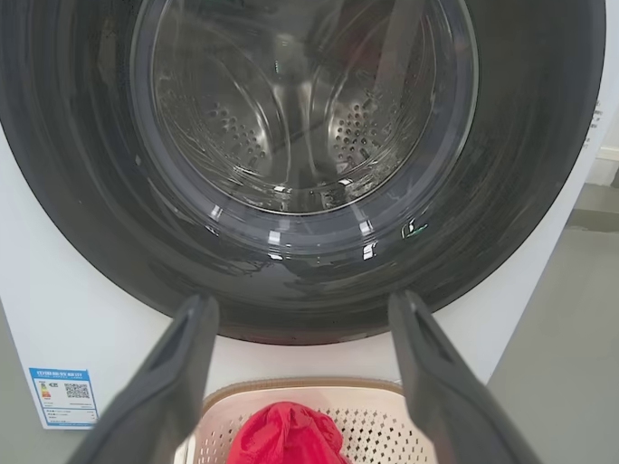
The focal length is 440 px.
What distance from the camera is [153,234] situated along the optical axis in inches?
16.75

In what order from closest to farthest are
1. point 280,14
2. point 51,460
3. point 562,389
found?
point 280,14 → point 51,460 → point 562,389

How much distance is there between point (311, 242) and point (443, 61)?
0.223m

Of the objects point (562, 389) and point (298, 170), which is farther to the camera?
point (562, 389)

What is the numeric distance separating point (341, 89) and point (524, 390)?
0.680m

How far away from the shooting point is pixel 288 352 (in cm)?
55.2

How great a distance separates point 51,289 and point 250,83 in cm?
30.9

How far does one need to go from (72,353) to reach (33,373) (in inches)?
2.58

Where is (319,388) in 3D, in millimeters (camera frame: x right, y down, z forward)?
(14, 207, 565)

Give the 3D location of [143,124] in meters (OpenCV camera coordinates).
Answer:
(-0.154, -0.099, 0.419)

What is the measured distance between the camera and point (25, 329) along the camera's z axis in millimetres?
503

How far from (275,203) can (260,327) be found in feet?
0.454

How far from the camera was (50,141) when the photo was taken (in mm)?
373

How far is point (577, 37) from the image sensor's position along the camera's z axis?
356 millimetres

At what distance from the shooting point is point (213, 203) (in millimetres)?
464

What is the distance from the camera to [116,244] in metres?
0.421

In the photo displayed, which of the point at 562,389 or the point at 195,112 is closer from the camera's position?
the point at 195,112

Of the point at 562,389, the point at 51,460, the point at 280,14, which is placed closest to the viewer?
the point at 280,14

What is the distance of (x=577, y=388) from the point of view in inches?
31.96

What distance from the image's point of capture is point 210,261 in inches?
17.61

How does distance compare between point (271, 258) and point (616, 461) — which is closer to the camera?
point (271, 258)

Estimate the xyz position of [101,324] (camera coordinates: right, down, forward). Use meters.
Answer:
(-0.240, 0.108, 0.507)

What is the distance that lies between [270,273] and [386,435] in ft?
0.997
